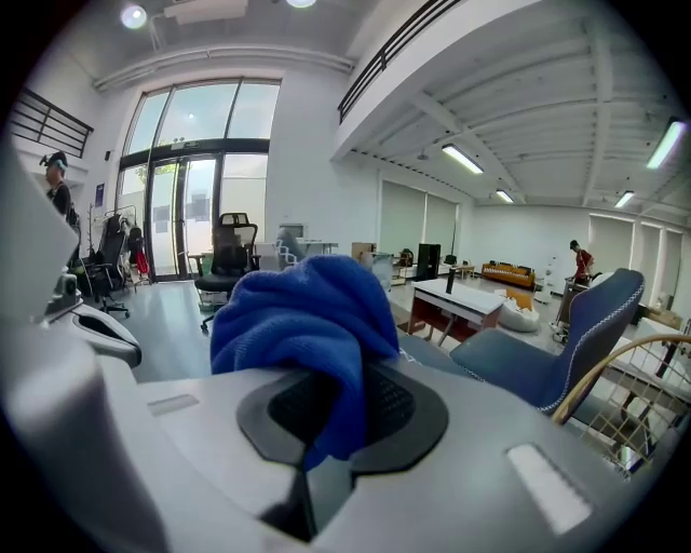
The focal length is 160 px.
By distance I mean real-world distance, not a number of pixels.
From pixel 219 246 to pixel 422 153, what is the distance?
10.237 feet

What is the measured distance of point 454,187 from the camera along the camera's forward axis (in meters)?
4.10

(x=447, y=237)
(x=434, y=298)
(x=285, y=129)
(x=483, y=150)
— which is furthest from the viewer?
(x=447, y=237)

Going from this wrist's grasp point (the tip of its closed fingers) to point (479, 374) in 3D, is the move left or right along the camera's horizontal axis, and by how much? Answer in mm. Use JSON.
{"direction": "right", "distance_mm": 416}

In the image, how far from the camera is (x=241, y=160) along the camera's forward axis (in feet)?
7.90

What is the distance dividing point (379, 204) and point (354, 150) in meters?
1.25

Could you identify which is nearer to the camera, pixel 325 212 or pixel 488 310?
pixel 488 310

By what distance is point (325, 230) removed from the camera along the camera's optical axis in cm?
307.3

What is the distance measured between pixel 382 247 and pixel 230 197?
11.105 feet

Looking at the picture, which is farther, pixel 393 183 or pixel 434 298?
pixel 393 183

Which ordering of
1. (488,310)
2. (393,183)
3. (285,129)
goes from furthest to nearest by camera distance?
1. (393,183)
2. (285,129)
3. (488,310)

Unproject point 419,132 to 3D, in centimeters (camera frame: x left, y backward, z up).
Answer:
(-107.5, -195.4, 217.9)

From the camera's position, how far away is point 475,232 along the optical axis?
4614 mm

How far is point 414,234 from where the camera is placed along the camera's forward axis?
413.0 cm

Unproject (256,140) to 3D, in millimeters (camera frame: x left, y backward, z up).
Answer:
(1775, -2324, 2484)

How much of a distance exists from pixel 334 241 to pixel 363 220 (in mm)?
782

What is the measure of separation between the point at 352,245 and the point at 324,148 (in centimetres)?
202.5

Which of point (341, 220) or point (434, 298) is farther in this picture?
point (341, 220)

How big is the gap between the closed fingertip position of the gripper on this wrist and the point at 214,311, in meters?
2.07

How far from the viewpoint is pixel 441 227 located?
14.775 feet

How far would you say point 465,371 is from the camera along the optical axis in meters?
0.41

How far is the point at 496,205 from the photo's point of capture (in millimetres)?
3804

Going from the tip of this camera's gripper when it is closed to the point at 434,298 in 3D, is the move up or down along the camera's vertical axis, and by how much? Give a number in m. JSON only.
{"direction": "down", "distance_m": 0.133}

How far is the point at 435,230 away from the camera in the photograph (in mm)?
4448

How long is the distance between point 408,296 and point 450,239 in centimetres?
313.1

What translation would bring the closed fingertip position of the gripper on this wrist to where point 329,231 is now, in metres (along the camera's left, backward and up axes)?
(0.393, -3.003, 0.847)

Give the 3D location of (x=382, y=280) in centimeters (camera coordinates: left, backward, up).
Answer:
(-64.2, -317.8, -15.9)
